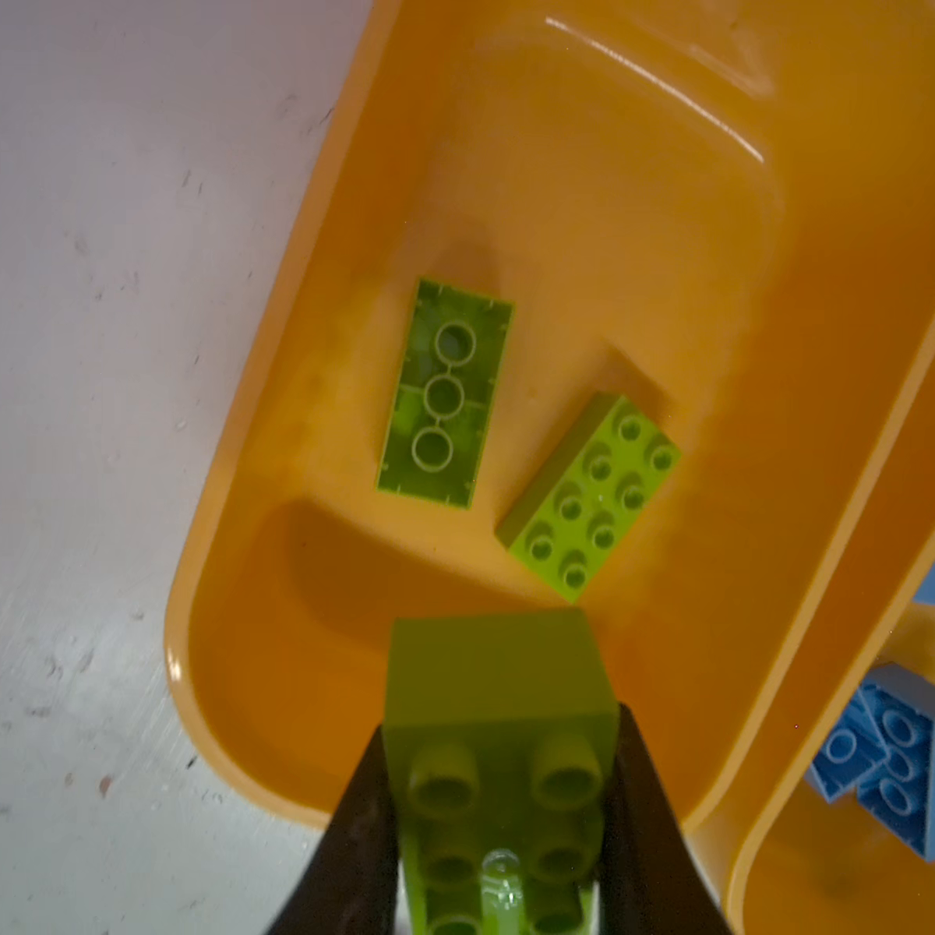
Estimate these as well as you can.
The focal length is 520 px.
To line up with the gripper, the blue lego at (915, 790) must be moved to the left in this image.
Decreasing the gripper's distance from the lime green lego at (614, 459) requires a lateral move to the right.
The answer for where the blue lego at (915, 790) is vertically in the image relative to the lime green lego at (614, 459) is down.
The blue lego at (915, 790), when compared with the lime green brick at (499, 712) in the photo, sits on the right.
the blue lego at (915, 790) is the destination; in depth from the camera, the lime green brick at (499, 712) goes farther
